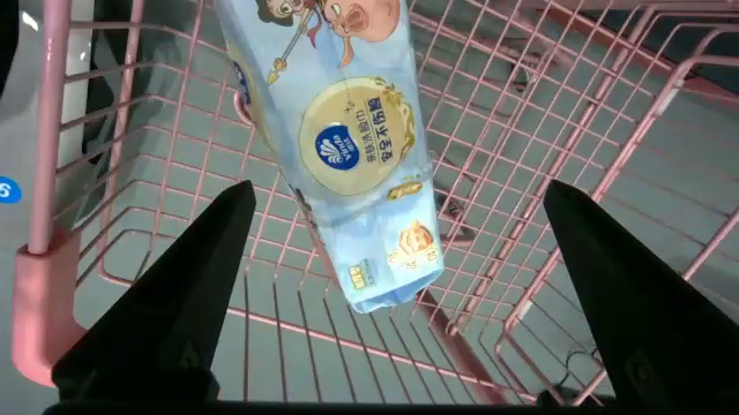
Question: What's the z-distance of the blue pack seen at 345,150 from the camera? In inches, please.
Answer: approx. 7.0 inches

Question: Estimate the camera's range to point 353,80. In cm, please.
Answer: approx. 16.7 centimeters

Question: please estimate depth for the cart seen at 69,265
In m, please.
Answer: approx. 0.189 meters

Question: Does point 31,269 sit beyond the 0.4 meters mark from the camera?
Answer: no

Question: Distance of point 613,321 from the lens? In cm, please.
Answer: approx. 9.3 centimeters

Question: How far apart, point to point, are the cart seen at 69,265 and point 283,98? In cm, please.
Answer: approx. 14.0 centimeters

